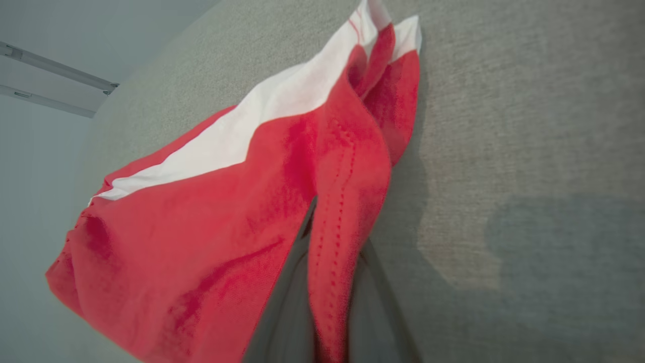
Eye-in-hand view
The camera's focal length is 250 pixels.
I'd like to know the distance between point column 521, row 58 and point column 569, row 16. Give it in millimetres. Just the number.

23

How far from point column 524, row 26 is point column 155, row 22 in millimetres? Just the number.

799

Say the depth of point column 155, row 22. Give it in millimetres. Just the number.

611

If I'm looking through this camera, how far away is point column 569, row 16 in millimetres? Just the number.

91

